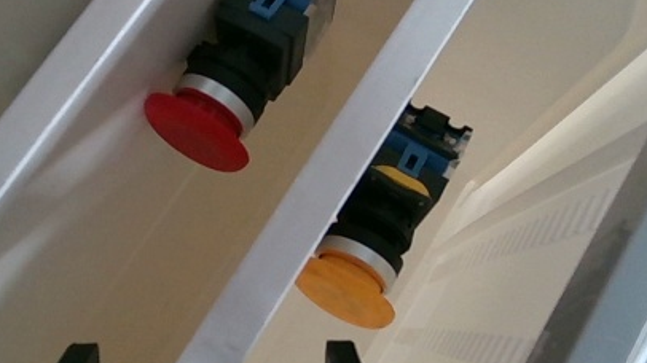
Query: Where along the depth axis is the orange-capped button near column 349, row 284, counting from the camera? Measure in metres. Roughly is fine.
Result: 0.20m
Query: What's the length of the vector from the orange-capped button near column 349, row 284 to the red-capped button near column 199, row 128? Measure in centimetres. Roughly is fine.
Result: 7cm
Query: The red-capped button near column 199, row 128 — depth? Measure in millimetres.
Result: 193mm
